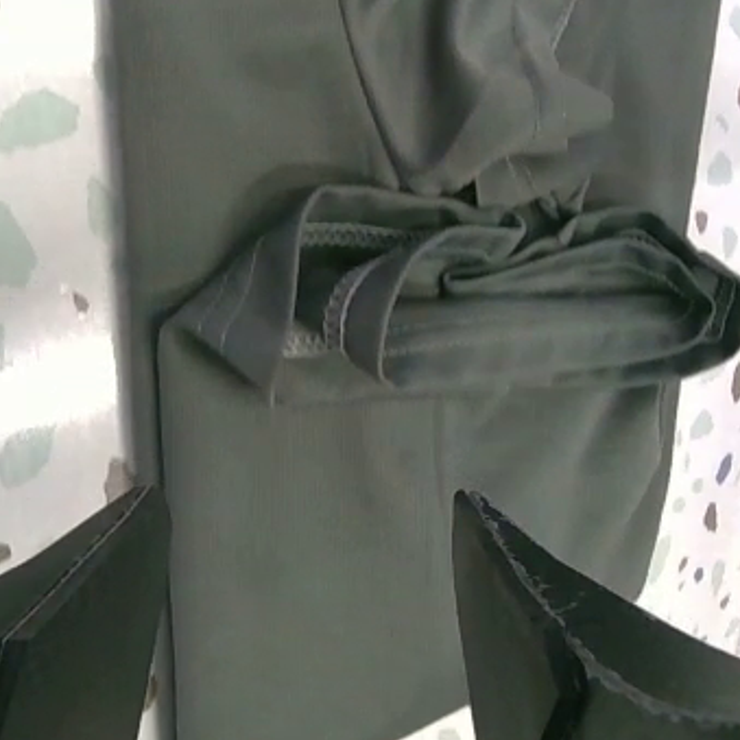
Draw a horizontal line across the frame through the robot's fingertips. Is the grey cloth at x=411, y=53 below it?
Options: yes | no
no
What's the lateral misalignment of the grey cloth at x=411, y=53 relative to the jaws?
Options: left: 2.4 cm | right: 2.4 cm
right: 2.4 cm
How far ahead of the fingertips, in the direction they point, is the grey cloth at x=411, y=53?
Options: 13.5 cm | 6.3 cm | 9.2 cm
13.5 cm
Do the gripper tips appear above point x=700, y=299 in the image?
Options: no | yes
no
